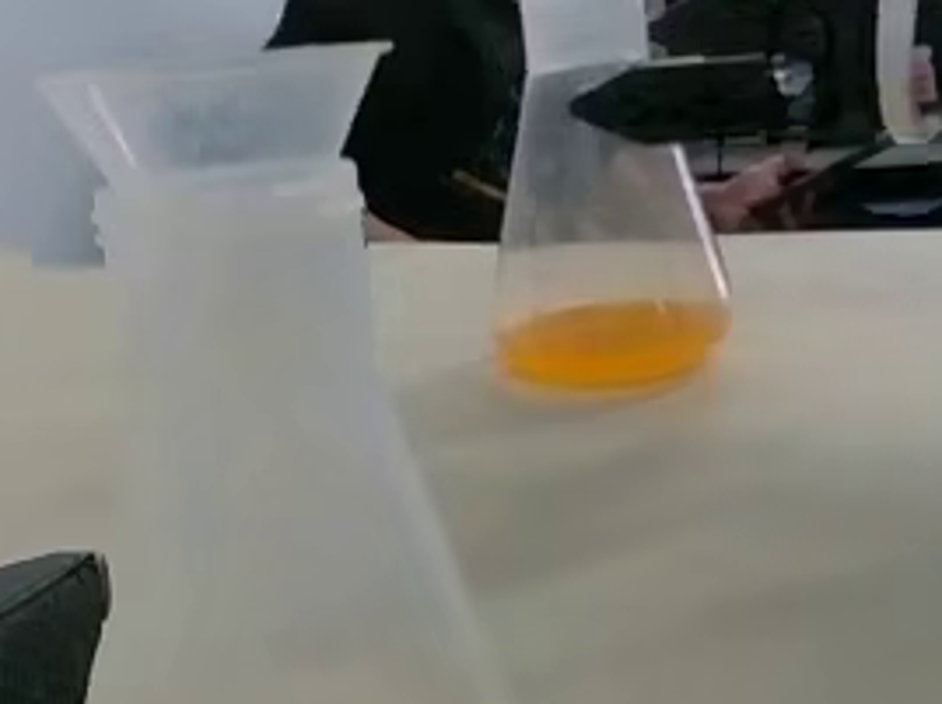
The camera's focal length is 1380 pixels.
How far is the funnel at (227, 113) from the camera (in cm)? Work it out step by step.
Actual size: about 4.6 cm
Edges: (73, 131), (358, 99)
Size in pixels = sqrt((358 - 73)^2 + (131 - 99)^2) = 287 px
Depth = focal length * actual size / size in pixels = 1380 * 4.6 / 287 = 22.1 cm
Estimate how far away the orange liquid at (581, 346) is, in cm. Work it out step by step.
Actual size: about 8.0 cm
Edges: (499, 346), (712, 346)
Size in pixels = 712 - 499 = 213 px
Depth = focal length * actual size / size in pixels = 1380 * 8.0 / 213 = 51.8 cm
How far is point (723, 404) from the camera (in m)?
0.492
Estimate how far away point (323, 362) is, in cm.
23.3
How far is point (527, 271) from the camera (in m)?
0.493
